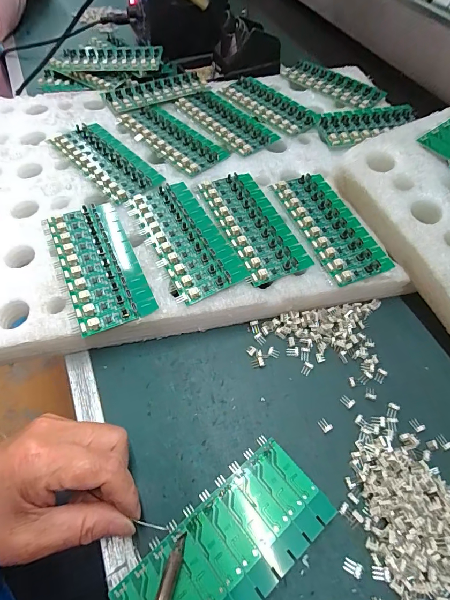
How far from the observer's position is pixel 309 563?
223mm

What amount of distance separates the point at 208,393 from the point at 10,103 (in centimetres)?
44.4

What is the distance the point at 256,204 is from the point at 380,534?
0.290 meters

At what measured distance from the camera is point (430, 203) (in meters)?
0.312

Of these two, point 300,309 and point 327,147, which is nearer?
point 300,309

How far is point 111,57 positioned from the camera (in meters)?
0.504

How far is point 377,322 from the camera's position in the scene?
320 mm

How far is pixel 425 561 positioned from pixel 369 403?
10.3 centimetres

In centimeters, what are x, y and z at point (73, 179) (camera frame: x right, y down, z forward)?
(-16.2, -12.8, 36.2)

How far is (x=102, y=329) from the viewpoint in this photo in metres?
0.268

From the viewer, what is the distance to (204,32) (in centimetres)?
56.1

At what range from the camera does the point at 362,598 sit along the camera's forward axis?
0.702 feet

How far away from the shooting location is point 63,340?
27.3cm

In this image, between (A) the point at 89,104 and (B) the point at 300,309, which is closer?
(B) the point at 300,309

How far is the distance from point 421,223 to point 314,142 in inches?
6.99

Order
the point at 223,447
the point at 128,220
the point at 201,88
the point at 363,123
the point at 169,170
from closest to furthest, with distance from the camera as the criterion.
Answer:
1. the point at 223,447
2. the point at 128,220
3. the point at 169,170
4. the point at 363,123
5. the point at 201,88

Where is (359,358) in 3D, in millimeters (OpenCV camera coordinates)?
(118, 52, 299)

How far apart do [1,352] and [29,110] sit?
1.097 ft

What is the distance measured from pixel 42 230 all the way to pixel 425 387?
37.0 cm

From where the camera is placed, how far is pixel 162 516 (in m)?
0.235

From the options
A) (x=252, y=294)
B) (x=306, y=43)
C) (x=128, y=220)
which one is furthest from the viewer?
(x=306, y=43)

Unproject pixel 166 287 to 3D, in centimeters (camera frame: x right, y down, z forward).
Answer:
(-5.1, -1.1, 29.5)

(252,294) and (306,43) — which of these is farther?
(306,43)
